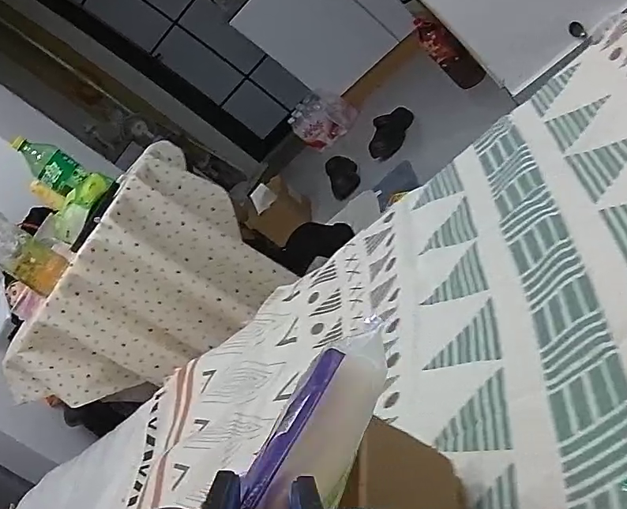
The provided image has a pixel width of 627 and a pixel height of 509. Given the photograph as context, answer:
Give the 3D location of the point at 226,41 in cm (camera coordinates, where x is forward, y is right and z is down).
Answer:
(315.7, -46.7, -121.7)

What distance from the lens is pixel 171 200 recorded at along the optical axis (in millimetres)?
1051

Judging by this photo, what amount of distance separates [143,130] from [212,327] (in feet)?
7.945

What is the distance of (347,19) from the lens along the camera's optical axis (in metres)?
2.558

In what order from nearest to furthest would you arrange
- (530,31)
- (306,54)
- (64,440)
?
(530,31)
(64,440)
(306,54)

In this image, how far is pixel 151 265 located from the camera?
3.225ft

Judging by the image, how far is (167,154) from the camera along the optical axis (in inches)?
46.06

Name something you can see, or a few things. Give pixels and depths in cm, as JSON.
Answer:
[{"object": "box", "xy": [401, 480], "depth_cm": 28.0}]

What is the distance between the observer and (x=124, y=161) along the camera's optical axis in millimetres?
3007

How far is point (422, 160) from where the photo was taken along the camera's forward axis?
185.1 cm

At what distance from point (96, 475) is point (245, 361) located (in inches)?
16.86

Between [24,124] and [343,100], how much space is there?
1.404m

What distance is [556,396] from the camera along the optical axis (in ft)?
1.095

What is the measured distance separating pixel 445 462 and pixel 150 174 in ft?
2.899

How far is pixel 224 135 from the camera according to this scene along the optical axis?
350.9 cm

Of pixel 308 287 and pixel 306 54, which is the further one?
pixel 306 54

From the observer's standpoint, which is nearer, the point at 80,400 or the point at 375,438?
the point at 375,438

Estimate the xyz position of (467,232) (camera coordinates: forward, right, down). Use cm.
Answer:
(54.8, 14.6, -2.4)
